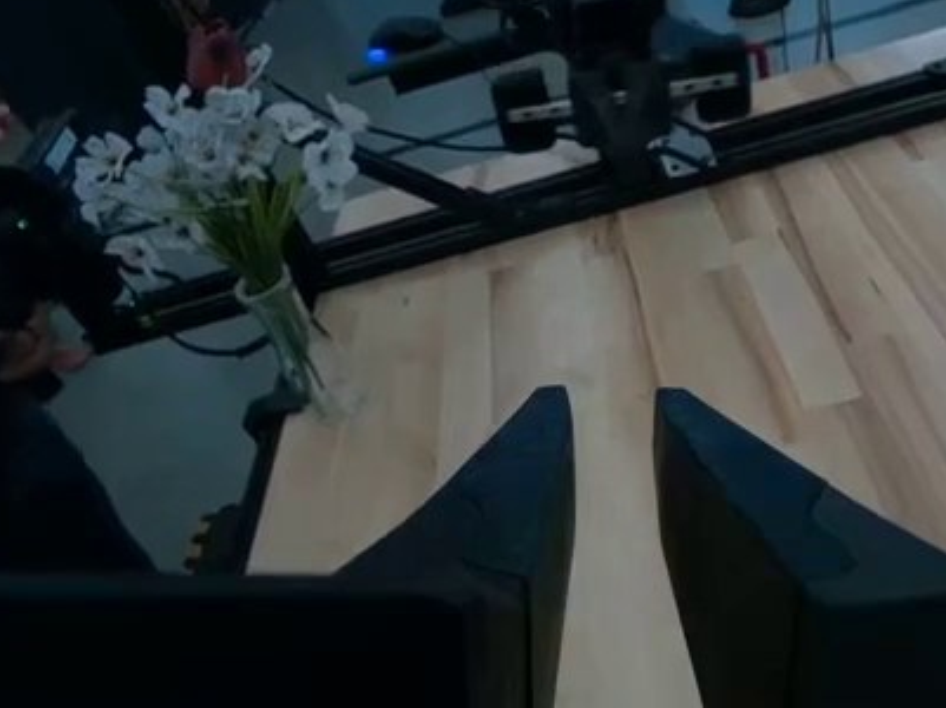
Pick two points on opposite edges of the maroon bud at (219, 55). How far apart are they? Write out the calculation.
True span ~ 4.0 cm
Edge pixels: (187, 59), (246, 52)
Span in the image = sqrt((246 - 187)**2 + (59 - 52)**2) = 59 px
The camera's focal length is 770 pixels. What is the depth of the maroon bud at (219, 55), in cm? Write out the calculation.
Distance = focal length * true span / span in the image = 770 * 4.0 / 59 = 52.2 cm
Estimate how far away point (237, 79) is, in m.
0.517
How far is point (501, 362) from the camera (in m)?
0.670
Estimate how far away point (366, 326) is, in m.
0.766
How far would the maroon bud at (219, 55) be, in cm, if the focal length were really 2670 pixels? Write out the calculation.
Distance = focal length * true span / span in the image = 2670 * 4.0 / 59 = 181.0 cm
